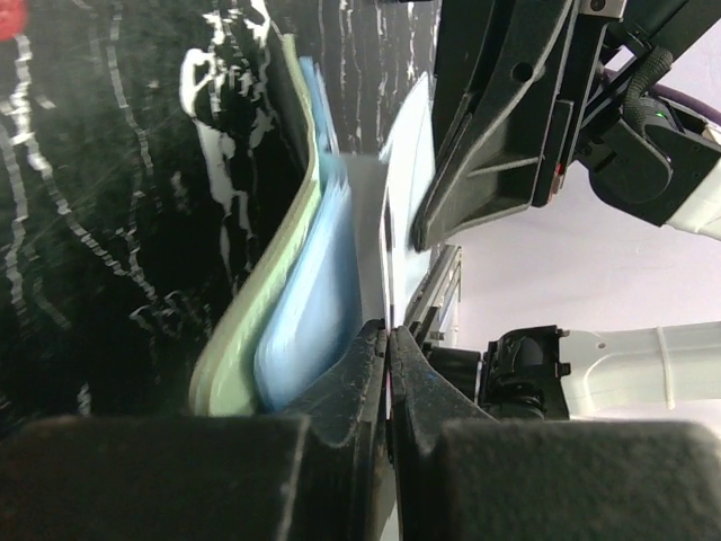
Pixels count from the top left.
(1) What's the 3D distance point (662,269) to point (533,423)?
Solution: 736 millimeters
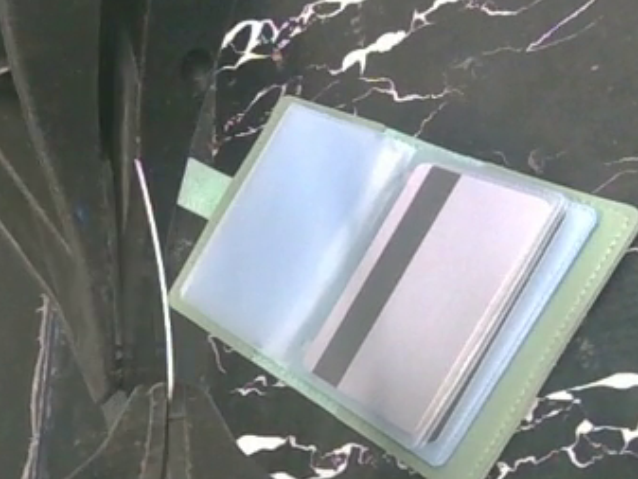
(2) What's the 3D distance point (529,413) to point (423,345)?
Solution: 39 millimeters
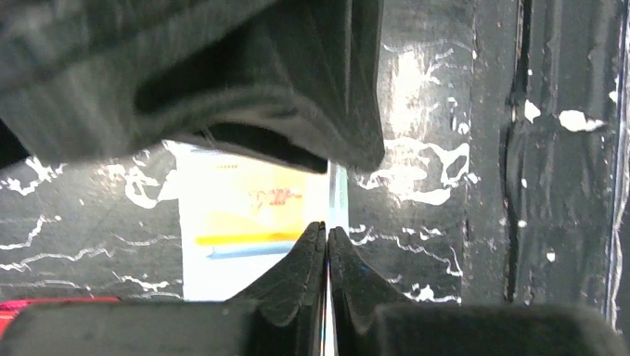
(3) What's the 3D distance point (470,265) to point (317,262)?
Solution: 188 millimeters
